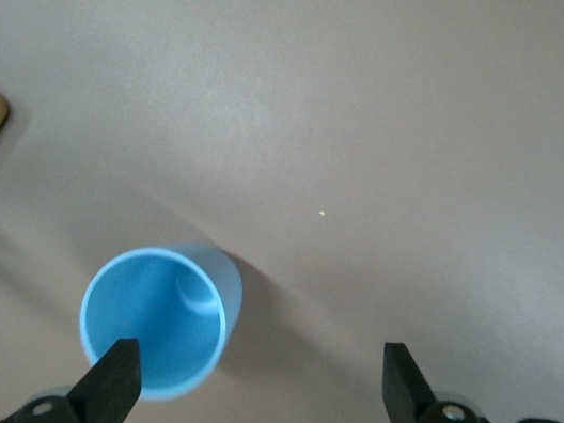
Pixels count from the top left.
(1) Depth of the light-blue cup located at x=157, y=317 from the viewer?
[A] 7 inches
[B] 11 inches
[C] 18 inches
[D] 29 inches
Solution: B
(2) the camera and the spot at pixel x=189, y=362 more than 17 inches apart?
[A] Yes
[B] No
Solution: B
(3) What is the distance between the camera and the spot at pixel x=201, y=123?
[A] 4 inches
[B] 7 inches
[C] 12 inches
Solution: C
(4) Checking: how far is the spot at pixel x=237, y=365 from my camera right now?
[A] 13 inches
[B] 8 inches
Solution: A
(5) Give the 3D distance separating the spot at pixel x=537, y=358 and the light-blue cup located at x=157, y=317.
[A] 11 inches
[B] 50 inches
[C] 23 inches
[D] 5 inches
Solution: A
